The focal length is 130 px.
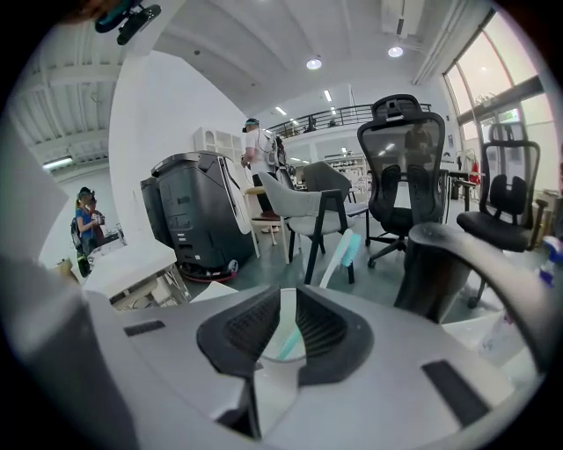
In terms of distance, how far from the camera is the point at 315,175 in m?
0.97

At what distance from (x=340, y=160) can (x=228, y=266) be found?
18.416 feet

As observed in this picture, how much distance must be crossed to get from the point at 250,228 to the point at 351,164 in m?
5.20

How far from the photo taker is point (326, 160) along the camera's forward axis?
17.397ft

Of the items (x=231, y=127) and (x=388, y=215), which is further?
(x=231, y=127)

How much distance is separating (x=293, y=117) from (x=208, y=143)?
525.7 cm

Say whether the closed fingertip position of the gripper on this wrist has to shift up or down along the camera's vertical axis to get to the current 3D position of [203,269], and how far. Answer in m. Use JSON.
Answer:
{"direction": "down", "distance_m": 0.338}

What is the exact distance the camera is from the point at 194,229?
87.4cm

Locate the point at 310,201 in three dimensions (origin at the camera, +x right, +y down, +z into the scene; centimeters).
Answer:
(12.3, -9.6, 61.2)

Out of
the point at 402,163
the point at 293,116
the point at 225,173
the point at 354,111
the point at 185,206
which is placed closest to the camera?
the point at 402,163

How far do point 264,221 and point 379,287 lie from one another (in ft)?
3.30

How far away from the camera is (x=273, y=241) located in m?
1.56

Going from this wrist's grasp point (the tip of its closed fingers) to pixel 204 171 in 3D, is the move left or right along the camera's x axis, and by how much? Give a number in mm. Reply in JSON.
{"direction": "left", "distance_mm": 588}

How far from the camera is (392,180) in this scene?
68.4cm

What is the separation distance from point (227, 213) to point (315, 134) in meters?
5.61

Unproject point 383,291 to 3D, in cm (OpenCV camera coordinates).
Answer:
(62.7, 44.3, 67.9)

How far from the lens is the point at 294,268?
109.3 centimetres

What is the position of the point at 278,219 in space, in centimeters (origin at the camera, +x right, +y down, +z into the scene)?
(-5.3, -2.4, 110.2)

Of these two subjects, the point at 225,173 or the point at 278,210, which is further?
the point at 225,173

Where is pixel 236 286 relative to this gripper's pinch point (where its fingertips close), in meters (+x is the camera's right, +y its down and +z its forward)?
(-0.364, 0.443, 0.817)

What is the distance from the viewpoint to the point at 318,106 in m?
4.71

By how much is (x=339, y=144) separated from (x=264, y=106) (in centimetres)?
372.0

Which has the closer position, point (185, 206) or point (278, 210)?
point (278, 210)

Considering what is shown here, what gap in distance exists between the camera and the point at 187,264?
38.73 inches

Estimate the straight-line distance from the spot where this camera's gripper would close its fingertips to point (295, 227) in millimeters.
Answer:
685

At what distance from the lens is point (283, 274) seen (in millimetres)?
1029

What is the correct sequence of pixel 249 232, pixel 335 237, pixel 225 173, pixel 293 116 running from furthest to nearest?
pixel 293 116 → pixel 335 237 → pixel 249 232 → pixel 225 173
